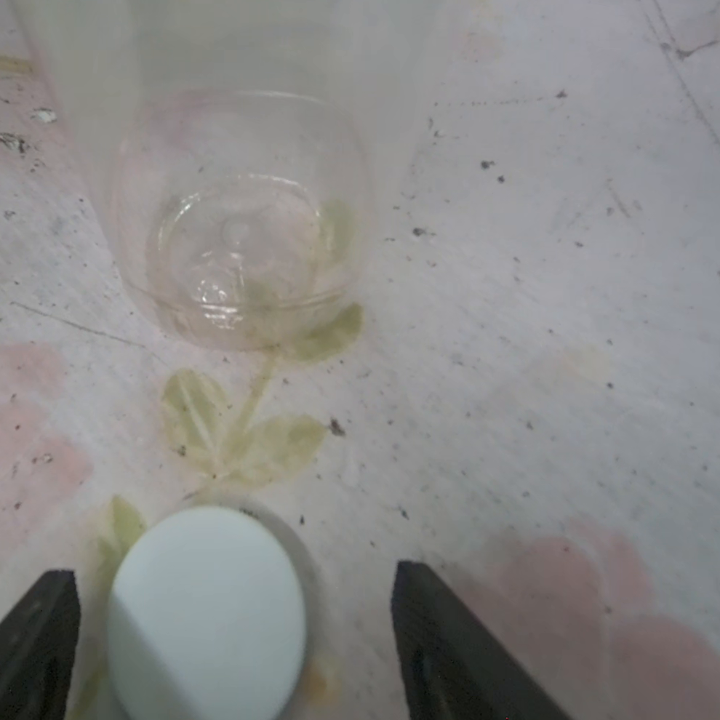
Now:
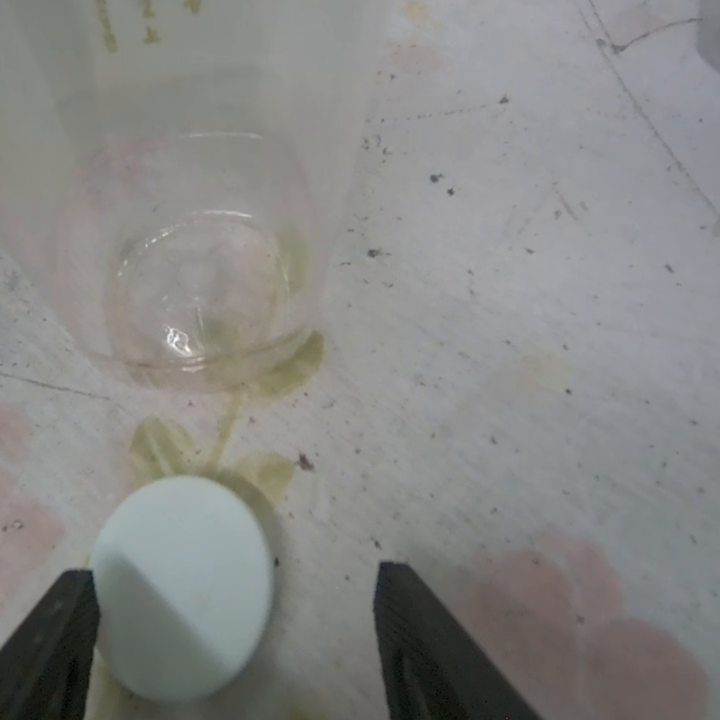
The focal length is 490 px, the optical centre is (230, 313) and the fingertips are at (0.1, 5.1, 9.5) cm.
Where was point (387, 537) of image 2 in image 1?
[414, 508]
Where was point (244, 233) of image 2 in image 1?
[289, 200]
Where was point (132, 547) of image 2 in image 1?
[158, 492]
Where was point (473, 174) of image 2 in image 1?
[525, 164]
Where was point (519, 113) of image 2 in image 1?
[576, 108]
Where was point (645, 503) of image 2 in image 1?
[683, 503]
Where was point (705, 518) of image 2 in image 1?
out of view
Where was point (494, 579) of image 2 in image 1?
[522, 561]
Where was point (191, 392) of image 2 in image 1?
[227, 348]
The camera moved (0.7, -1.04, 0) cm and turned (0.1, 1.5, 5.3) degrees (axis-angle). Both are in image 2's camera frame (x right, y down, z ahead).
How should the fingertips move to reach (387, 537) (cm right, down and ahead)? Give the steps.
Same point in image 1: (414, 508)
Lens distortion: small
Without the rotation = (414, 508) rotated by (-0.1, -1.5, -5.3) degrees = (417, 490)
Parallax in y = 490 - 537 = -47 px
Pixels from centre = 490 - 313 = 177 px
Depth = (focal length * move down - pixels from centre * move ahead) / parallax = (490 * (-1.04) - 177 * 0) / (-47) = (-509.6 - 0) / (-47) = -509.6 / (-47) = 10.8 cm
Right of the camera ≈ 3.5 cm
Down from the camera ≈ 4.6 cm
Offset = (right, down, depth) - fingertips = (3.5, 4.6, 10.8) - (0.1, 5.1, 9.5) = (3.4, -0.5, 1.3) cm
If I closed now, would that point be between the fingertips? maybe
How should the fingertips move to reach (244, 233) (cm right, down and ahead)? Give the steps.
Same point in image 1: (289, 200)
Lens distortion: small
Without the rotation = (289, 200) rotated by (-0.1, -1.5, -5.3) degrees = (265, 197)
Parallax in y = 197 - 233 = -36 px
Pixels from centre = 197 - 313 = -116 px
Depth = (focal length * move down - pixels from centre * move ahead) / parallax = (490 * (-1.04) - (-116) * 0) / (-36) = (-509.6 - 0) / (-36) = -509.6 / (-36) = 14.2 cm
Right of the camera = (x - centre x) * depth / focal length = (244 - 230) * 14.2 / 490 = 0.4 cm
Down from the camera = (y - centre y) * depth / focal length = (233 - 313) * 14.2 / 490 = -2.3 cm
Offset = (right, down, depth) - fingertips = (0.4, -2.3, 14.2) - (0.1, 5.1, 9.5) = (0.3, -7.4, 4.7) cm
If I closed now, would that point be between the fingertips? no
